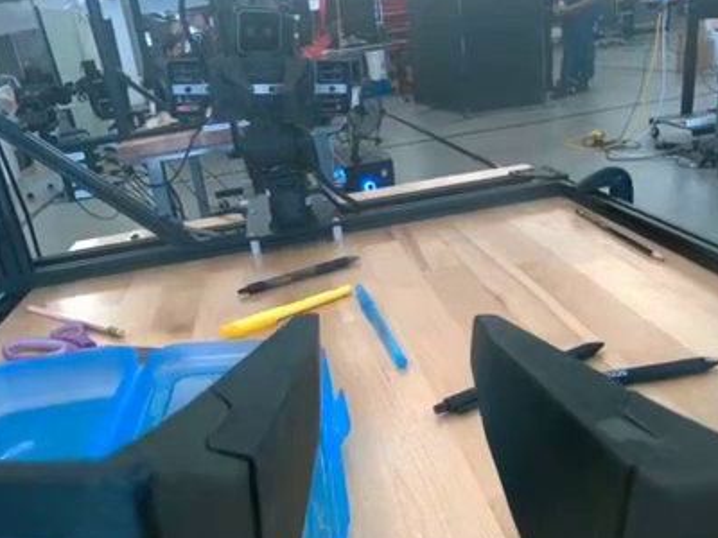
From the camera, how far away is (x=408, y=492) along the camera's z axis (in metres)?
0.336

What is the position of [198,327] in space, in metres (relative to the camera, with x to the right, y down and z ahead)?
(-0.160, 0.058, 0.570)

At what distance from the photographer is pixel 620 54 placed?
4984mm

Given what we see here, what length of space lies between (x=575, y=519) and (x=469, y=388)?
354 millimetres

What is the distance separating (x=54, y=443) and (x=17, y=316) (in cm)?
29.3

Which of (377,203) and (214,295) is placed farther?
(377,203)

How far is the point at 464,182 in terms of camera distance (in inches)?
34.53

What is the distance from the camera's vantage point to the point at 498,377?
9.3cm

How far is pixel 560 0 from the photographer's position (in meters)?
4.522

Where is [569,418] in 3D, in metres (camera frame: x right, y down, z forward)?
(0.025, 0.018, 0.071)

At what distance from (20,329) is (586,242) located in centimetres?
63.0

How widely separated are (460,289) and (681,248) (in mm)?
231

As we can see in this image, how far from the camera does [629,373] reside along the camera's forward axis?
411mm

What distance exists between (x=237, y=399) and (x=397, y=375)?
0.388m

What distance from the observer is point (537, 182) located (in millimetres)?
834

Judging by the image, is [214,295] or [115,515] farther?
[214,295]

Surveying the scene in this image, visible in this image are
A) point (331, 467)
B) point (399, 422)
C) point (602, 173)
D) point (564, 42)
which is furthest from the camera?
point (564, 42)

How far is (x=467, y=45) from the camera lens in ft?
15.279

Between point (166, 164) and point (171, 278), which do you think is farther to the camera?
point (166, 164)

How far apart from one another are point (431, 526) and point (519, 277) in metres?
0.327

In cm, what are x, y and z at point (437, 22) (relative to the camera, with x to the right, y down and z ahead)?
(63.0, -200.9, 466.0)

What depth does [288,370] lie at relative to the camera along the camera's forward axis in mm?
78

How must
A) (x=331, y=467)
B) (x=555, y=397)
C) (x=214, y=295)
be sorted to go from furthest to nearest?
(x=214, y=295)
(x=331, y=467)
(x=555, y=397)
